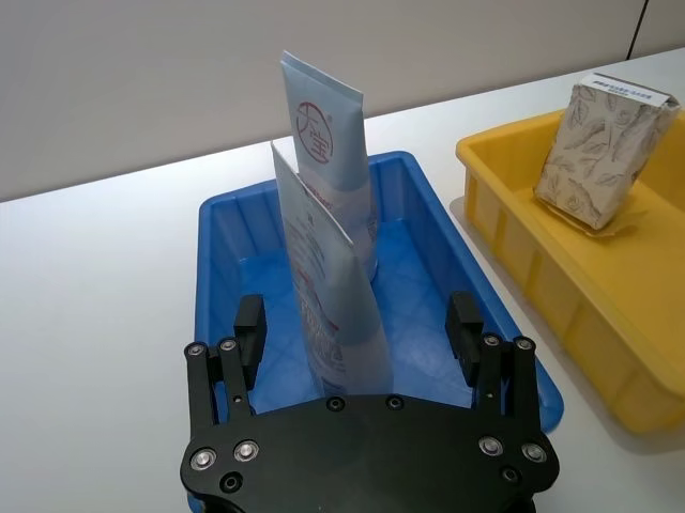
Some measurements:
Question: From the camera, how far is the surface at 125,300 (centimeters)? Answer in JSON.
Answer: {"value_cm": 36.7}

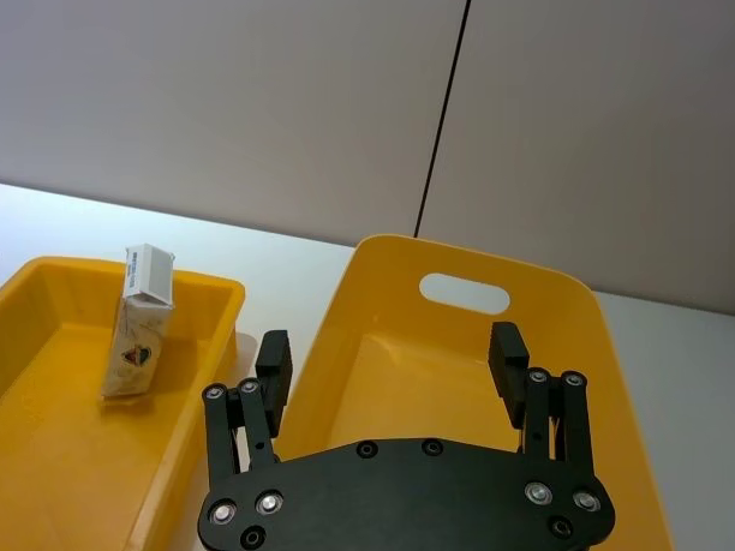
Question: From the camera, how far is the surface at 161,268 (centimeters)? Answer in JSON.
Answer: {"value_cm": 35.0}

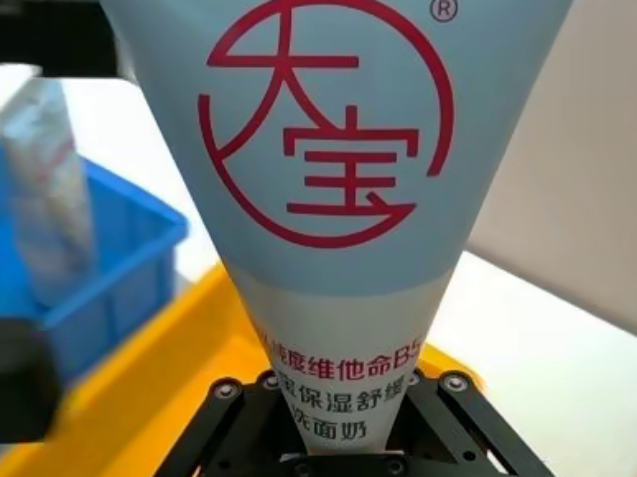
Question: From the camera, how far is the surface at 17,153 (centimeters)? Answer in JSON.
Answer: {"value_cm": 33.3}

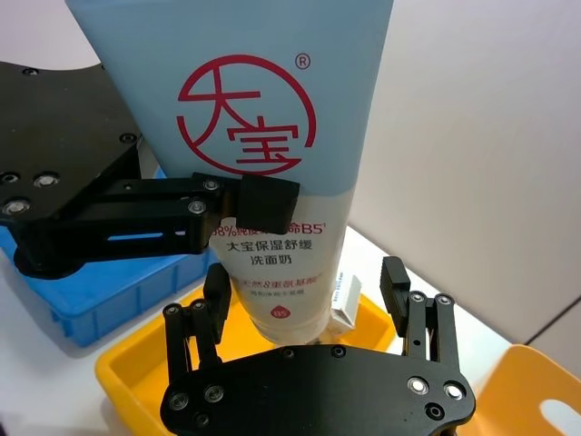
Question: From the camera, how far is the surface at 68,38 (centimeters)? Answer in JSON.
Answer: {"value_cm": 56.8}

